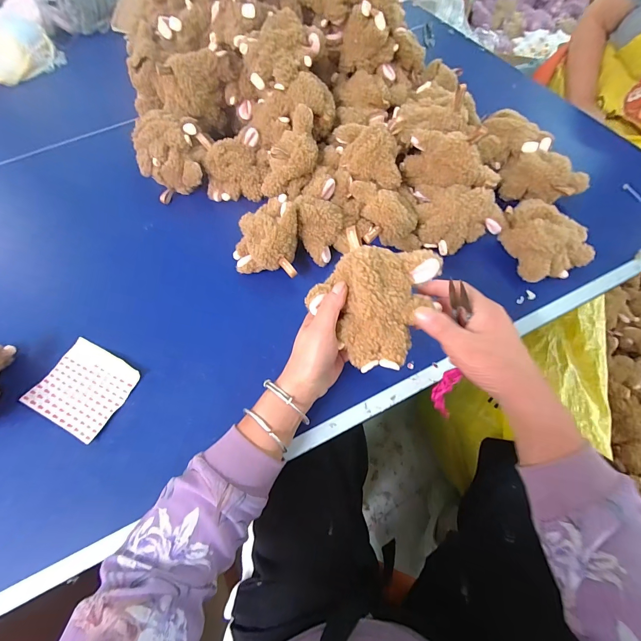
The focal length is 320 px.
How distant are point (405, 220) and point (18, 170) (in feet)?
2.42

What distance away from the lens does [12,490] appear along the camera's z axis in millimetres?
364

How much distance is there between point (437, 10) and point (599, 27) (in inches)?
17.81

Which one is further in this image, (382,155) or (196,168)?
(196,168)

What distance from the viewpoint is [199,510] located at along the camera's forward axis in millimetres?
289

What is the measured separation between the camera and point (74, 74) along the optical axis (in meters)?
0.88

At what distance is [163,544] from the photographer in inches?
11.01

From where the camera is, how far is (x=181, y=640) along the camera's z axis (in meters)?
0.25

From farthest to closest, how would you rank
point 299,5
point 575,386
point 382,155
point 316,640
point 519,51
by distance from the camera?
1. point 519,51
2. point 575,386
3. point 299,5
4. point 382,155
5. point 316,640

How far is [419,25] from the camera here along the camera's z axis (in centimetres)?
77.4

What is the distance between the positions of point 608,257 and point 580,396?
24.5cm

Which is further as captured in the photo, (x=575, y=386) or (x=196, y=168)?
(x=575, y=386)

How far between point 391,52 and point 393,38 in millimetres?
17

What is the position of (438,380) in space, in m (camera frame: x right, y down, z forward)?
(0.147, 0.074, 0.395)

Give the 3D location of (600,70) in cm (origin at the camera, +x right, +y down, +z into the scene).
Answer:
(65.2, -58.3, 74.2)

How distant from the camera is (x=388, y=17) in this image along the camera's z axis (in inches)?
18.90

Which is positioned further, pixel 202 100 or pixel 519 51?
pixel 519 51

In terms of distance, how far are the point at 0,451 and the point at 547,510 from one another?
0.59m

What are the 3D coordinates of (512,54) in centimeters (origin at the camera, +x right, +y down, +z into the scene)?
(74.3, -102.5, 123.0)

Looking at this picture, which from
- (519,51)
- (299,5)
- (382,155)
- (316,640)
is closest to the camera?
(316,640)

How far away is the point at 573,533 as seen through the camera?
0.26 m

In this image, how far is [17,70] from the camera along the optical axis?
2.474 ft

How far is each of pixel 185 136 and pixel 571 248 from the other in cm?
59.8
